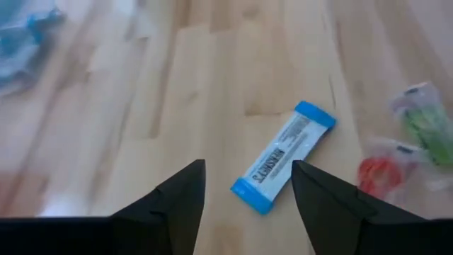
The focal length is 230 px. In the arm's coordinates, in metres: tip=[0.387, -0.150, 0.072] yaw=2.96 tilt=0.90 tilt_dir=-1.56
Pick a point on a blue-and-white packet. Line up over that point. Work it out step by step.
Blue-and-white packet: pixel (283, 156)
Going straight down, the gripper lands at: (263, 200)
Gap right in the picture: about 0.018 m
Gap up in the picture: about 0.032 m
Picture right, in the arm's axes = (cos(yaw), sin(yaw)) = (cos(2.96), sin(2.96)) = (-0.984, 0.181)
Picture up, in the arm's axes = (-sin(yaw), cos(yaw)) = (-0.181, -0.984)
Move = gap right * picture right + gap up * picture up = 0.018 * (-0.984, 0.181) + 0.032 * (-0.181, -0.984) = (-0.024, -0.028) m
Goal = tip + move = (0.387, -0.150) + (-0.024, -0.028) = (0.363, -0.178) m
Length of the move = sqrt((-0.024)^2 + (-0.028)^2) = 0.037 m
Lined up before moving (within 0.02 m)? 0.037 >= 0.02, so no
